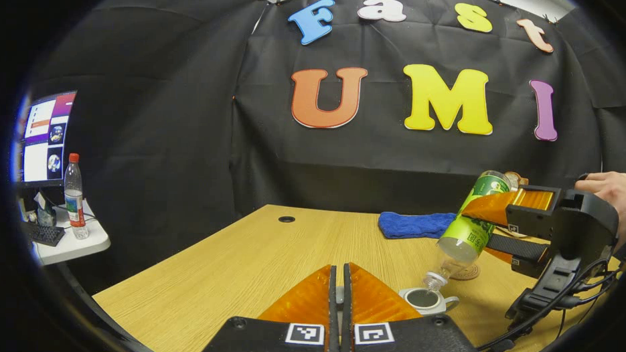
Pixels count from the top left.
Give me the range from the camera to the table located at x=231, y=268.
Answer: About 366 millimeters.
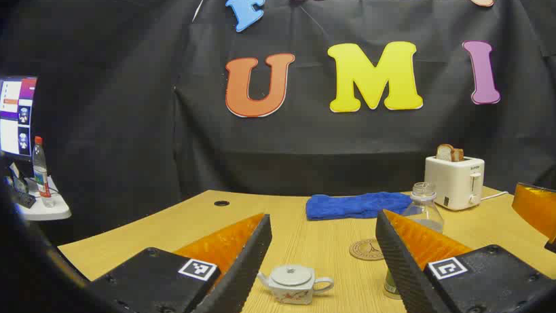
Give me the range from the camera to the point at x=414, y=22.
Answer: About 589 millimeters.
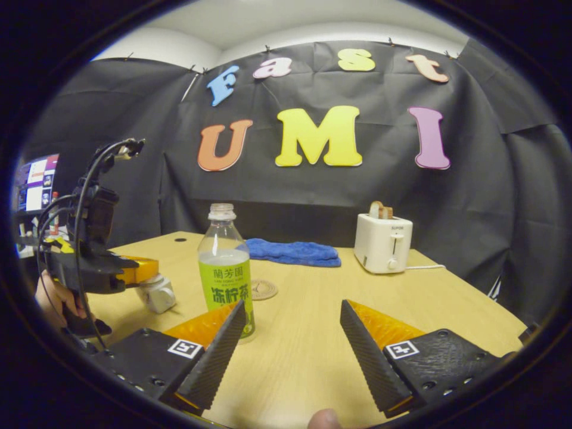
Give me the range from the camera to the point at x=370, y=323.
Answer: About 93 millimeters.
